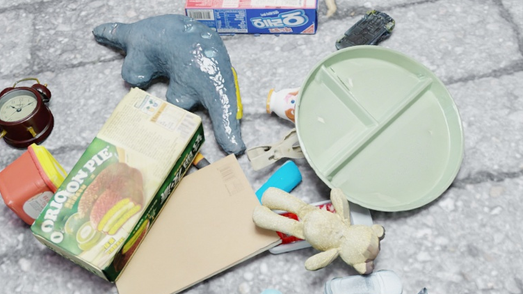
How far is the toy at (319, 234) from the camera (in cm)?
76.2
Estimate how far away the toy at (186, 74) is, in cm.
95.6
